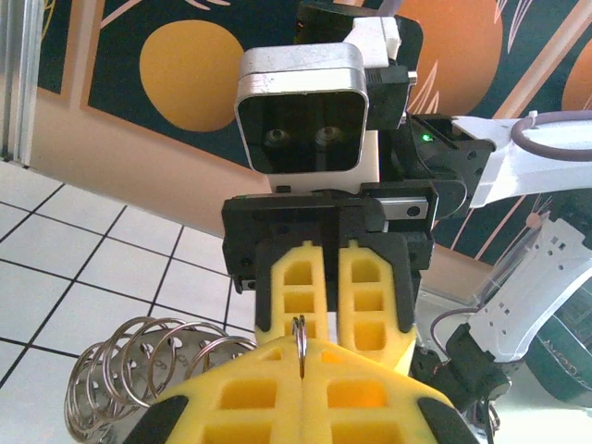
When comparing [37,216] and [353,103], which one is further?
[37,216]

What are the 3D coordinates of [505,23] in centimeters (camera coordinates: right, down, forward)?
(33.7, -32.0, 57.8)

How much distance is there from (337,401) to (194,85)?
623 millimetres

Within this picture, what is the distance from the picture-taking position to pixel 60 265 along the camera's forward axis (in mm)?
465

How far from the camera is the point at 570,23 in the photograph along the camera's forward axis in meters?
0.58

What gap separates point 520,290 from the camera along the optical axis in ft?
1.47

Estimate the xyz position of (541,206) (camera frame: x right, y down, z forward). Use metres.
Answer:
(0.524, -0.037, 0.768)

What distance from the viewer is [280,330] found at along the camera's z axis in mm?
127

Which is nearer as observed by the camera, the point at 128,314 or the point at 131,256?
the point at 128,314

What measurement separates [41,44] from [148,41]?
163 mm

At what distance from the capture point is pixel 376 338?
13.0 cm

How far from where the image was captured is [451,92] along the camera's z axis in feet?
2.07

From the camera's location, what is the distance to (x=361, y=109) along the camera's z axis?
0.406 ft

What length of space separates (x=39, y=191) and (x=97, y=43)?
248mm

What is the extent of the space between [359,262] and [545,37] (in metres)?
0.67

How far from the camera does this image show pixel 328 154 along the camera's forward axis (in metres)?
0.14

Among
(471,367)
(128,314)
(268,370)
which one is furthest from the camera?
(471,367)

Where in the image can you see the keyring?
(298,341)
